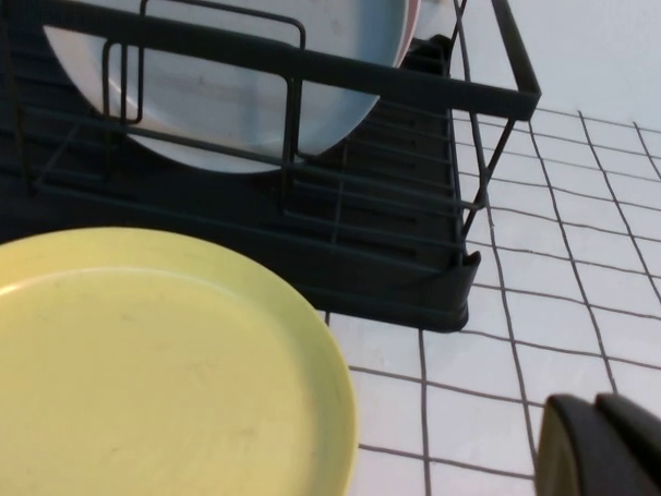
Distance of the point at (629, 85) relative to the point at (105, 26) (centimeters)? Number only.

46.1

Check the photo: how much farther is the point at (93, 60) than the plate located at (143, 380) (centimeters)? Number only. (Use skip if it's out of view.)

7.8

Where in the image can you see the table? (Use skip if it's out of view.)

(567, 305)

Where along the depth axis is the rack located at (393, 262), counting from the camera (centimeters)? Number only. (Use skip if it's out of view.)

34.7

